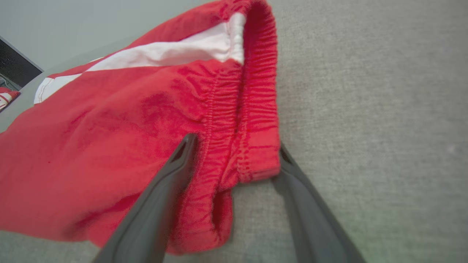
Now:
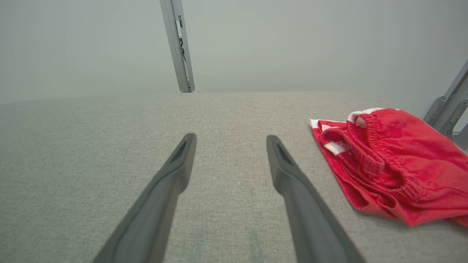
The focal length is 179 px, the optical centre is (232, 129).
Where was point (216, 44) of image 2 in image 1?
out of view
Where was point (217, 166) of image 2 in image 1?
[367, 109]
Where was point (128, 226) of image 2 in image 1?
on the gripper
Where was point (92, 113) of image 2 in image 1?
hidden
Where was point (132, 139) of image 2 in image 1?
hidden
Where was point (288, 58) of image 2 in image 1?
out of view
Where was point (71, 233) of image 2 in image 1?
hidden
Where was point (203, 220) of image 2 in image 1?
[387, 254]
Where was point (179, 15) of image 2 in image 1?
out of view
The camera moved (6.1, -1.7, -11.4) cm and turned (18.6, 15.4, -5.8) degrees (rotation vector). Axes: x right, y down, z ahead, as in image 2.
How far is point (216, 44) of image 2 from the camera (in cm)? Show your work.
Same point in image 1: out of view, so can't triangulate
Depth ≈ 60.6 cm
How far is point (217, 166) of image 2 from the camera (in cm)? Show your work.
Same point in image 1: (367, 109)
Lens distortion: small
With the camera's turn undone = (367, 109) rotated by (-18.6, -15.4, 5.8) degrees = (304, 177)
Shift in x = 304 - 217 = 87 px
Pixels from centre = 304 - 232 = 72 px
Depth = (focal length · move right - pixels from centre · move ahead) / shift = (179 · 6.1 - 72 · (-11.4)) / 87 = (1091.9 - (-820.8)) / 87 = 1912.7 / 87 = 22.0 cm
